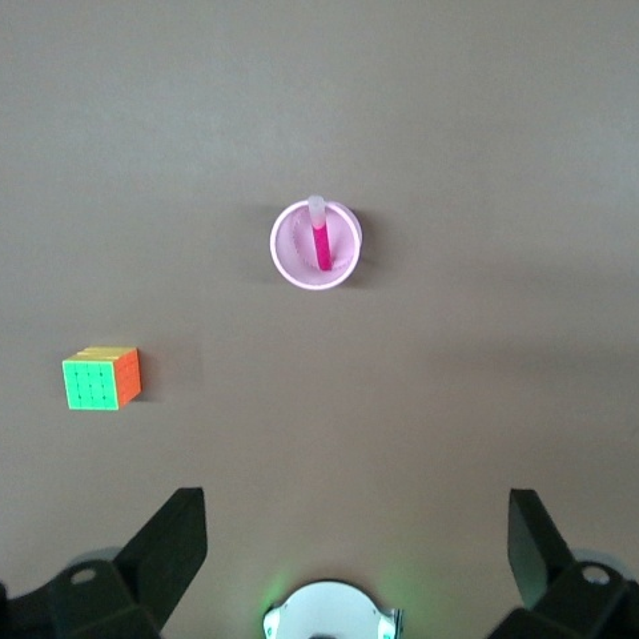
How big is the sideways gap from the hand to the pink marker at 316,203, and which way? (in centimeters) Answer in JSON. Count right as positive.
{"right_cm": -6.2}
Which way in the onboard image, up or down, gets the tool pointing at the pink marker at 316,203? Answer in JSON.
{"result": "up"}
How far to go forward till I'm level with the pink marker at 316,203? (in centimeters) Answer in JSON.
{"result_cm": 35.0}
